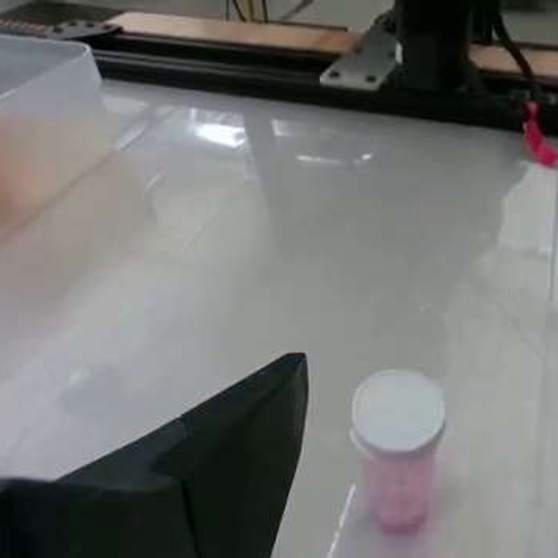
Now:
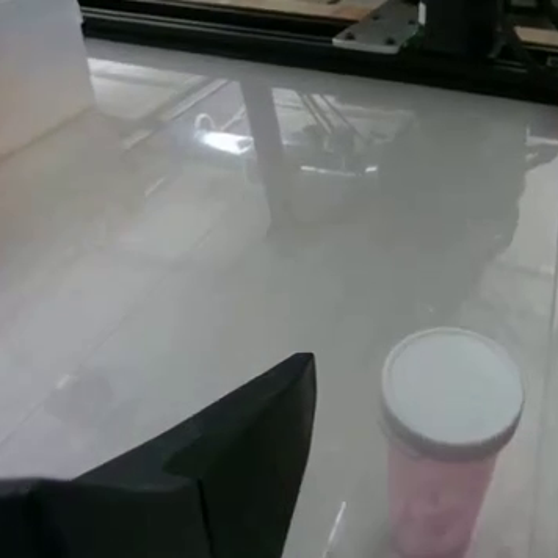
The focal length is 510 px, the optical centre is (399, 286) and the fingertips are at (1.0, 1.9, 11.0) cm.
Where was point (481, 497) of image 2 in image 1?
[429, 482]
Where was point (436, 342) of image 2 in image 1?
[390, 380]
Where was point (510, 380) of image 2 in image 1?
[438, 403]
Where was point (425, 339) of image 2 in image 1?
[384, 377]
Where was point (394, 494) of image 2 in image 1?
[368, 483]
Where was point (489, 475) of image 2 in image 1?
[430, 468]
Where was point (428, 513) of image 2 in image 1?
[395, 495]
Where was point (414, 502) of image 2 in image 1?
[382, 487]
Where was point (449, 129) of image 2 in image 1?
[426, 158]
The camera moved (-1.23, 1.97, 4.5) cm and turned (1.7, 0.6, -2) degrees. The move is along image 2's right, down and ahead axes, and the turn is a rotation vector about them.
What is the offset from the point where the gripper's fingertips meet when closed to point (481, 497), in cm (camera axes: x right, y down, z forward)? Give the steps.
In image 1: (429, 482)
Lens distortion: small
With the camera's turn undone = (429, 482) rotated by (-1.7, -0.6, 2) degrees = (417, 500)
Parallax in x = 417 − 481 = -64 px
Pixels from centre = 417 − 399 = 18 px
Depth = (focal length × move right − pixels from centre × move ahead) / parallax = (510 × (-1.23) − 18 × 4.5) / (-64) = (-627.3 − 81) / (-64) = -708.3 / (-64) = 11.1 cm
Right of the camera = (x − centre x) × depth / focal length = (481 − 399) × 11.1 / 510 = 1.8 cm
Down from the camera = (y − centre y) × depth / focal length = (497 − 286) × 11.1 / 510 = 4.6 cm
Offset = (right, down, depth) − fingertips = (1.8, 4.6, 11.1) − (1.0, 1.9, 11.0) = (0.8, 2.7, 0.1) cm
If I closed now, would that point be between the fingertips? no
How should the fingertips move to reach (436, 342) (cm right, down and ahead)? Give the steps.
In image 1: (390, 380)
Lens distortion: small
With the camera's turn undone = (390, 380) rotated by (-1.7, -0.6, 2) degrees = (381, 395)
Parallax in x = 381 − 436 = -55 px
Pixels from centre = 381 − 399 = -18 px
Depth = (focal length × move right − pixels from centre × move ahead) / parallax = (510 × (-1.23) − (-18) × 4.5) / (-55) = (-627.3 − (-81)) / (-55) = -546.3 / (-55) = 9.9 cm
Right of the camera = (x − centre x) × depth / focal length = (436 − 399) × 9.9 / 510 = 0.7 cm
Down from the camera = (y − centre y) × depth / focal length = (342 − 286) × 9.9 / 510 = 1.1 cm
Offset = (right, down, depth) − fingertips = (0.7, 1.1, 9.9) − (1.0, 1.9, 11.0) = (-0.3, -0.8, -1.1) cm
If I closed now, would that point be between the fingertips? maybe
